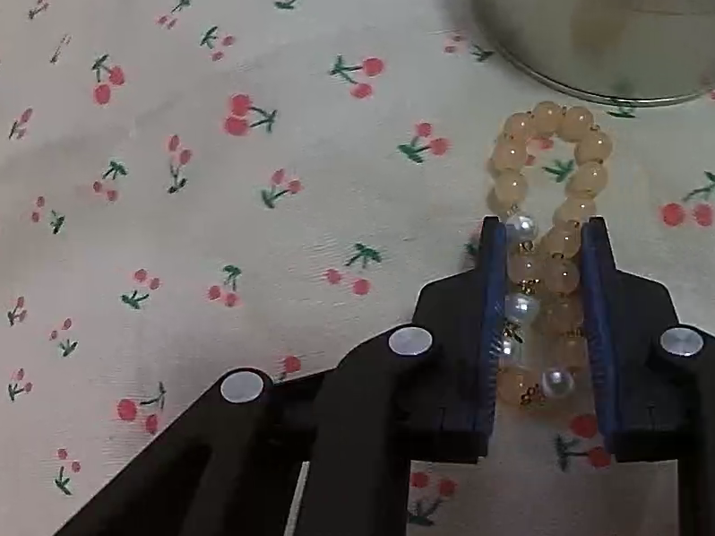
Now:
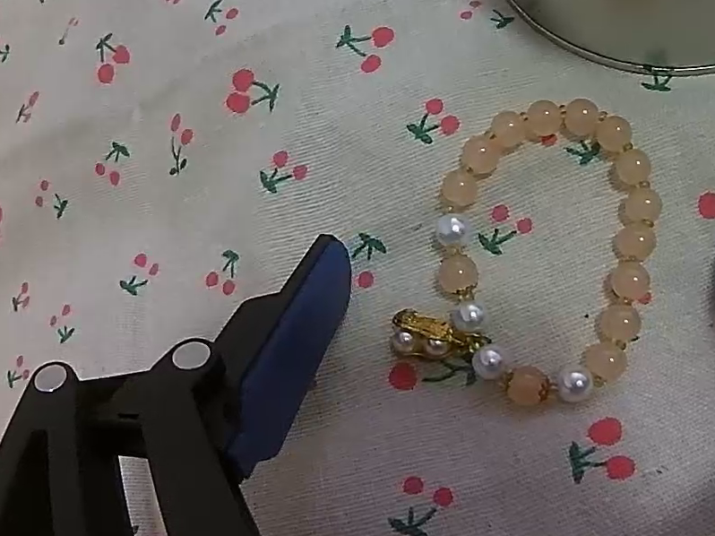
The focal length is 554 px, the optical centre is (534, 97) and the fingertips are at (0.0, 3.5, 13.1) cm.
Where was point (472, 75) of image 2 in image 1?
[456, 103]
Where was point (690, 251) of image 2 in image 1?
[653, 257]
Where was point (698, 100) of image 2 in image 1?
[659, 126]
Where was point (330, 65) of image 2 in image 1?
[324, 92]
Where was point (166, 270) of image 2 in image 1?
[166, 284]
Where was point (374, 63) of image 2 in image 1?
[366, 90]
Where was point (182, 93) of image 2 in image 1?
[178, 113]
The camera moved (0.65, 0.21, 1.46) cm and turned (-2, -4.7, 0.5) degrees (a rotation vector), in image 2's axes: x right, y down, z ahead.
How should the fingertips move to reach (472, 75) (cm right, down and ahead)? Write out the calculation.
Match in image 1: (456, 103)
Lens distortion: small
With the camera's turn undone = (456, 103) rotated by (2, 4.7, -0.5) degrees = (502, 84)
Disparity in x = 502 − 472 = 30 px
Pixels from centre = 502 − 534 = -32 px
Depth = (focal length × move right − pixels from centre × move ahead) / disparity = (554 × 0.65 − (-32) × 1.46) / 30 = (360.1 − (-46.72)) / 30 = 406.82 / 30 = 13.6 cm
Right of the camera = (x − centre x) × depth / focal length = (472 − 534) × 13.6 / 554 = -1.5 cm
Down from the camera = (y − centre y) × depth / focal length = (75 − 97) × 13.6 / 554 = -0.5 cm
Offset = (right, down, depth) − fingertips = (-1.5, -0.5, 13.6) − (0.0, 3.5, 13.1) = (-1.5, -4.0, 0.5) cm
If I closed now, would that point be between the fingertips? no
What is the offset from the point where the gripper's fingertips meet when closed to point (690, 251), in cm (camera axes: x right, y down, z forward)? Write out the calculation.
Match in image 1: (653, 257)
Lens distortion: too large to triangulate
Depth by eye ≈ 11.1 cm
Right of the camera ≈ 3.3 cm
Down from the camera ≈ 3.3 cm
Offset = (right, down, depth) − fingertips = (3.3, 3.3, 11.1) − (0.0, 3.5, 13.1) = (3.3, -0.2, -2.0) cm
If I closed now, would that point be between the fingertips? maybe
